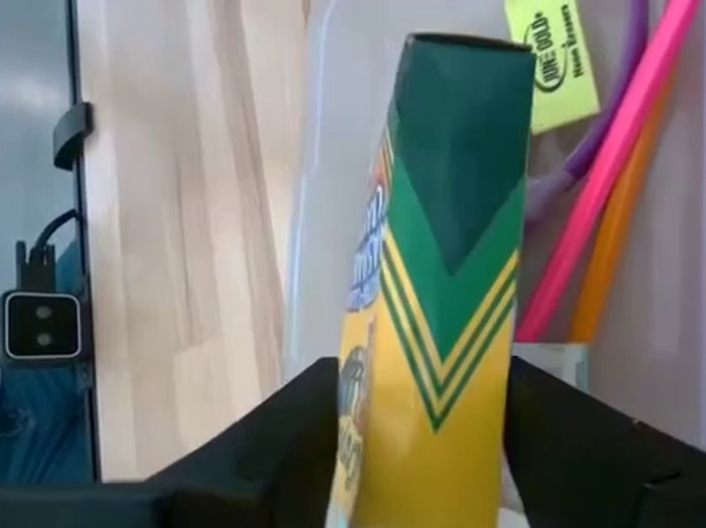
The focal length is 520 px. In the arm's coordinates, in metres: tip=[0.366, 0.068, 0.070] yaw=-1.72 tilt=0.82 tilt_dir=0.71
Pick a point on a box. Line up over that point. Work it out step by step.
Box: pixel (436, 302)
Spot straight below the gripper: (541, 371)
Error right in the picture ≈ 0.018 m, after correcting for the viewing angle (in raw pixels, the point is left of the landing spot)
Error up in the picture ≈ 0.012 m
Picture right, in the arm's axes = (cos(yaw), sin(yaw)) = (cos(-1.72), sin(-1.72)) = (-0.149, -0.989)
Picture up, in the arm's axes = (-sin(yaw), cos(yaw)) = (0.989, -0.149)
Move = error right * picture right + error up * picture up = 0.018 * (-0.149, -0.989) + 0.012 * (0.989, -0.149) = (0.009, -0.020) m
Goal = tip + move = (0.366, 0.068) + (0.009, -0.020) = (0.375, 0.048) m
Distance to move = sqrt(0.009^2 + (-0.020)^2) = 0.022 m
Lined up to begin with (within 0.02 m)? 0.022 >= 0.02, so no
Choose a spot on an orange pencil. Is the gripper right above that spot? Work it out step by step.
Orange pencil: pixel (601, 286)
Spot straight below the gripper: (541, 371)
Error right in the picture ≈ 0.021 m
Error up in the picture ≈ 0.024 m
Picture right, in the arm's axes = (cos(yaw), sin(yaw)) = (cos(-1.72), sin(-1.72)) = (-0.149, -0.989)
Picture up, in the arm's axes = (-sin(yaw), cos(yaw)) = (0.989, -0.149)
Move = error right * picture right + error up * picture up = 0.021 * (-0.149, -0.989) + 0.024 * (0.989, -0.149) = (0.021, -0.024) m
Goal = tip + move = (0.366, 0.068) + (0.021, -0.024) = (0.387, 0.044) m
Distance to move = sqrt(0.021^2 + (-0.024)^2) = 0.032 m
Lined up (within 0.02 m)? 0.032 >= 0.02, so no
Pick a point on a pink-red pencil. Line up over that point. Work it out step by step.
Pink-red pencil: pixel (617, 158)
Spot straight below the gripper: (541, 371)
Error right in the picture ≈ 0.028 m
Error up in the picture ≈ 0.060 m
Picture right, in the arm's axes = (cos(yaw), sin(yaw)) = (cos(-1.72), sin(-1.72)) = (-0.149, -0.989)
Picture up, in the arm's axes = (-sin(yaw), cos(yaw)) = (0.989, -0.149)
Move = error right * picture right + error up * picture up = 0.028 * (-0.149, -0.989) + 0.060 * (0.989, -0.149) = (0.055, -0.037) m
Goal = tip + move = (0.366, 0.068) + (0.055, -0.037) = (0.421, 0.031) m
Distance to move = sqrt(0.055^2 + (-0.037)^2) = 0.066 m
Lined up to begin with (within 0.02 m)? 0.066 >= 0.02, so no
